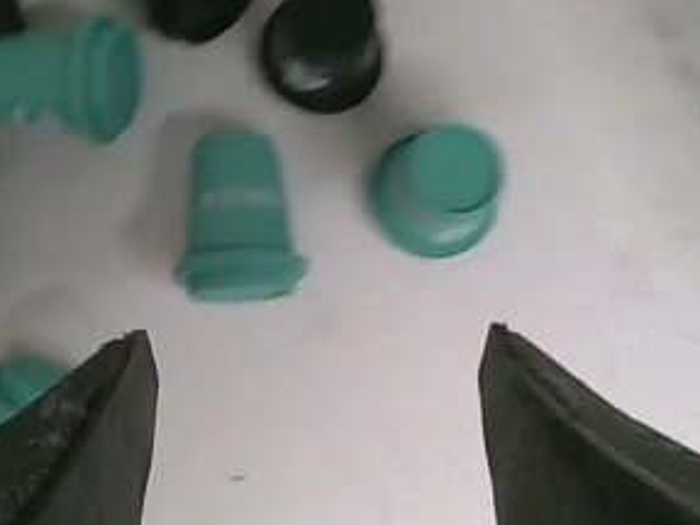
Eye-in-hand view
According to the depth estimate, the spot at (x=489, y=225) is 27.4 cm from the camera.
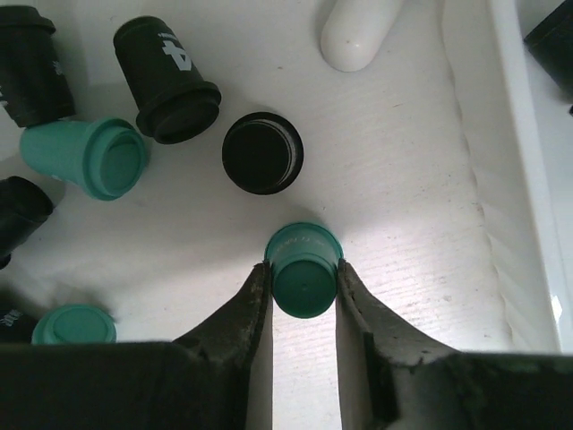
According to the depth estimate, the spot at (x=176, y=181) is 16.9 cm from the camera.
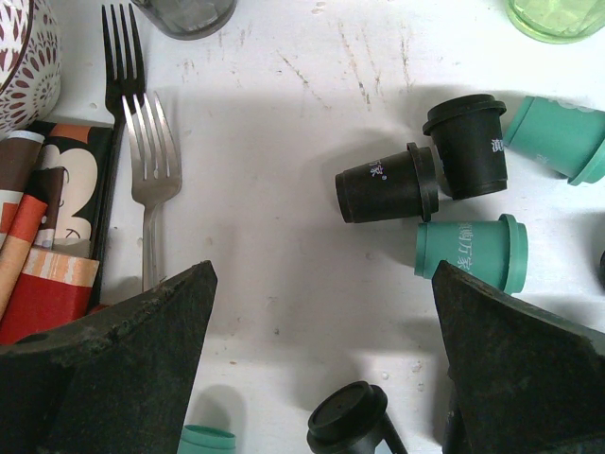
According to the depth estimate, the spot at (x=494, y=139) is 16.3 cm from the camera.
